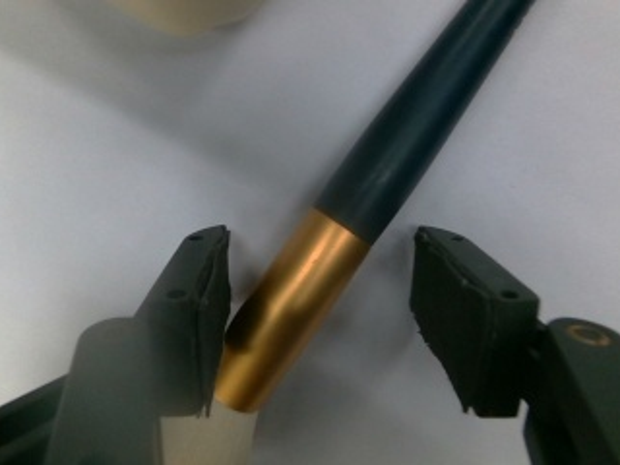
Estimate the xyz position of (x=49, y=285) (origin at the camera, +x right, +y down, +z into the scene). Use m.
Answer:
(-0.070, 0.014, 0.108)

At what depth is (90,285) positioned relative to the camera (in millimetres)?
109

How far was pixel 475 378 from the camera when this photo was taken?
7.1 centimetres

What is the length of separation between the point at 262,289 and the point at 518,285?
50 millimetres

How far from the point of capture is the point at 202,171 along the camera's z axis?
0.105m

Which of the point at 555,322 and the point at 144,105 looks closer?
the point at 555,322

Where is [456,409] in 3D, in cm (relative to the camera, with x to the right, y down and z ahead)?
(3.9, 4.7, 11.4)

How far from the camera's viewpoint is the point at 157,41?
10.1 cm

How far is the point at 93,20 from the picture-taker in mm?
100

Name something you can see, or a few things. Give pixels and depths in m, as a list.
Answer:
- gold ferrule (301,291): 0.092 m

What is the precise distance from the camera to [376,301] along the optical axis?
11.0 cm

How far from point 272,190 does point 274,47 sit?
35 mm

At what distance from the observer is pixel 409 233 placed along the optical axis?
10.8 centimetres

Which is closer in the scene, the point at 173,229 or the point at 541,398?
the point at 541,398

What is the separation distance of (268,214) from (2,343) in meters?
0.082

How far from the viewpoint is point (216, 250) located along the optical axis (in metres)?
0.080

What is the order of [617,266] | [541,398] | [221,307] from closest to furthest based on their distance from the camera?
[541,398] → [221,307] → [617,266]
